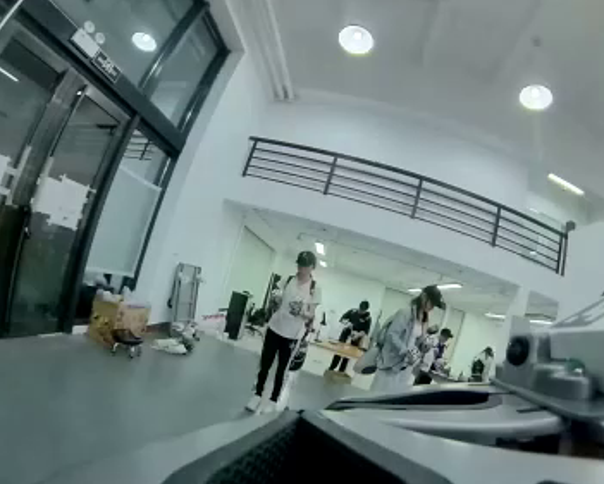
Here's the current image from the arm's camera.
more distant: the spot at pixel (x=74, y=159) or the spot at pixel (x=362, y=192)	the spot at pixel (x=362, y=192)
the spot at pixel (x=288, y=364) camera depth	8.3 ft
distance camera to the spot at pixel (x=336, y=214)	14.6 ft
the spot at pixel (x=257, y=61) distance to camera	14.3 ft
